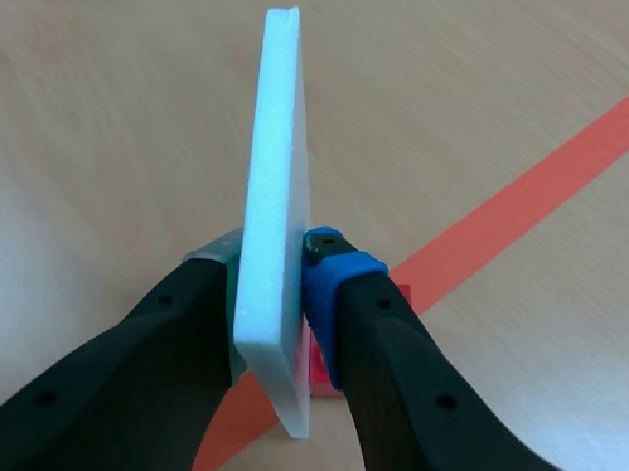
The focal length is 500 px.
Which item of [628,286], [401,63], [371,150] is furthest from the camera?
[401,63]

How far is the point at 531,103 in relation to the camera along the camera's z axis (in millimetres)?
230

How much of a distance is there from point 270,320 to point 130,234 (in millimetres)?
144

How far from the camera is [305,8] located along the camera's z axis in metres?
0.267

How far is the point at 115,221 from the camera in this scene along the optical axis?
207 mm

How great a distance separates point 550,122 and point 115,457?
224 millimetres

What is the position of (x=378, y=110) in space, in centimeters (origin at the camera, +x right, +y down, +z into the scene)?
(3.0, -5.9, 23.1)

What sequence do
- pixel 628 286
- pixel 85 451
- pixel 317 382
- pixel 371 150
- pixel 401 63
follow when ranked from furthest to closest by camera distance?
1. pixel 401 63
2. pixel 371 150
3. pixel 628 286
4. pixel 317 382
5. pixel 85 451

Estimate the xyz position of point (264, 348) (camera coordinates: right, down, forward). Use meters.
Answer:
(-0.008, 0.018, 0.078)

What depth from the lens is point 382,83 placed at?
23.9 centimetres

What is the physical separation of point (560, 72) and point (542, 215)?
3.44 inches

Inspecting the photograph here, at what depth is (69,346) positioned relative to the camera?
0.182 meters

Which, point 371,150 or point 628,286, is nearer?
point 628,286

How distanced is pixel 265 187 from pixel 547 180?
164mm

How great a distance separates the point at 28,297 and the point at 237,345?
5.91 inches

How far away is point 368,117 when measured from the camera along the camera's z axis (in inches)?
9.01

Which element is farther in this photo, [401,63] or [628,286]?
[401,63]

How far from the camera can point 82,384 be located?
6.6 cm

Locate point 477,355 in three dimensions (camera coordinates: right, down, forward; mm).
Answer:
(58, 43, 174)

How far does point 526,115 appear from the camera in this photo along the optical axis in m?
0.227

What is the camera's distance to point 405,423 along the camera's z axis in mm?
63

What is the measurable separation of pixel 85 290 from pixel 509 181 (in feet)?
0.586

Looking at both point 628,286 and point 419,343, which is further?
point 628,286
